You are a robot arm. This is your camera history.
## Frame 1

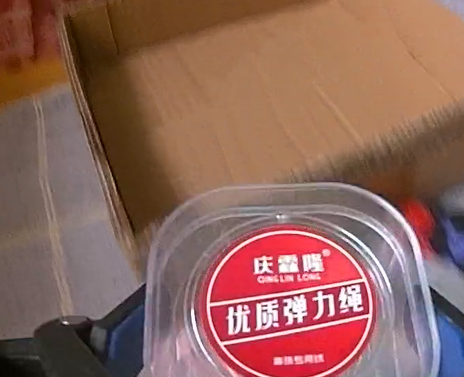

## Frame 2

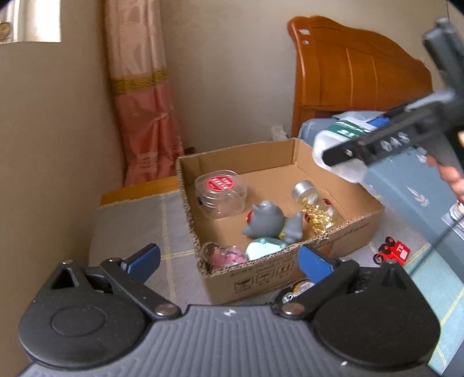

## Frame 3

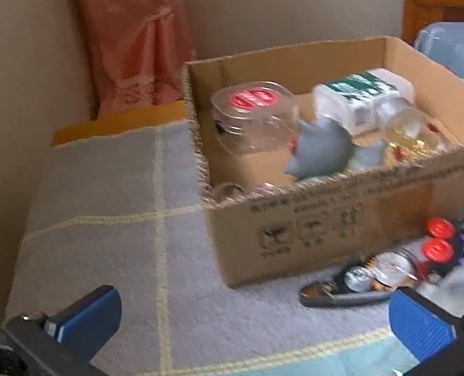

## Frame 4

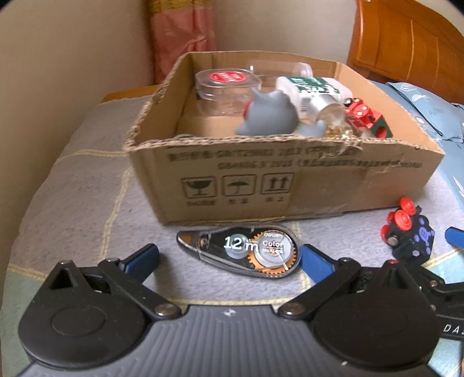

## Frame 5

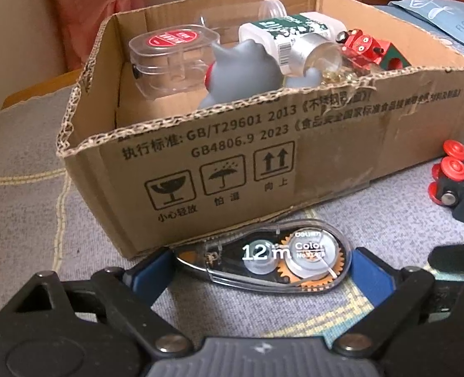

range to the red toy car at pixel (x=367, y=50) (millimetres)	188
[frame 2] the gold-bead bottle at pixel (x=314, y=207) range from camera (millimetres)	286
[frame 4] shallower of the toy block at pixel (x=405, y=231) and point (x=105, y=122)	toy block at pixel (x=405, y=231)
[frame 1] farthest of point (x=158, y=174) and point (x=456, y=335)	point (x=158, y=174)
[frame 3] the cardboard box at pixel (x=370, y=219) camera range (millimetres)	255
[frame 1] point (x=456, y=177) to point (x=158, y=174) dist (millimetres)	180
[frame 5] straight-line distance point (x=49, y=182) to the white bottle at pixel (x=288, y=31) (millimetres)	215
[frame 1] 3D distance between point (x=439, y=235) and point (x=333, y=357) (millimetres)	164
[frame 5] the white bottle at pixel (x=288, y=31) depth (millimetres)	222
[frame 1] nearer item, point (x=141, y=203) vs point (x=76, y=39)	point (x=141, y=203)
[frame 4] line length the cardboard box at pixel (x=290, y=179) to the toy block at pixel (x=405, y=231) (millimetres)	108
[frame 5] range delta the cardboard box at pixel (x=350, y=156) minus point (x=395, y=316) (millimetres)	85
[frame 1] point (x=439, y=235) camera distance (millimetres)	251
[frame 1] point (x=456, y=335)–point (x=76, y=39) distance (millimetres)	354
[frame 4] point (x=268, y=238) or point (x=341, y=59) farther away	point (x=341, y=59)
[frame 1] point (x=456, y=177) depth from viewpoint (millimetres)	283
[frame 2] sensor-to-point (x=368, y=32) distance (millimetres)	872
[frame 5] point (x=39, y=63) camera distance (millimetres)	535
